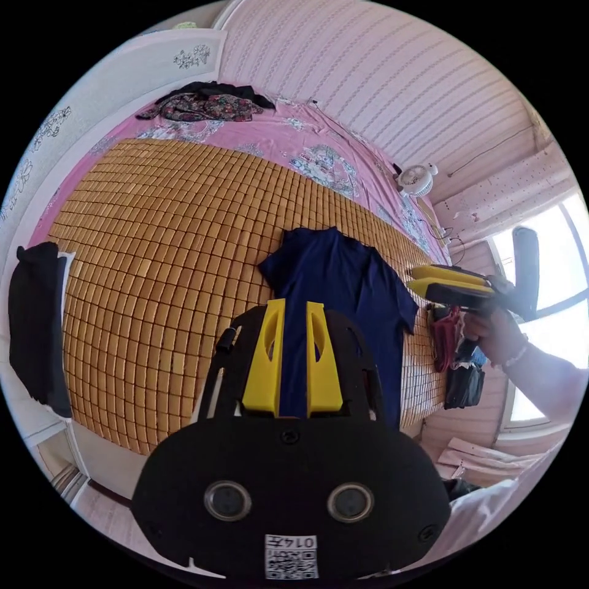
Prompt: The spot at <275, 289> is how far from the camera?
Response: I'd say 17.2 inches.

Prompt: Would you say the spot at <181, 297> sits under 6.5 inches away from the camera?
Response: Nope

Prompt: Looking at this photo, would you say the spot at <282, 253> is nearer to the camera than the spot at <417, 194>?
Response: Yep

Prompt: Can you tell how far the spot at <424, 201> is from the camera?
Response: The camera is 55.2 inches from the spot at <424, 201>.

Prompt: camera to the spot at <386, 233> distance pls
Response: Somewhere near 30.9 inches.

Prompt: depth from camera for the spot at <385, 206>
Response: It's 34.5 inches away.

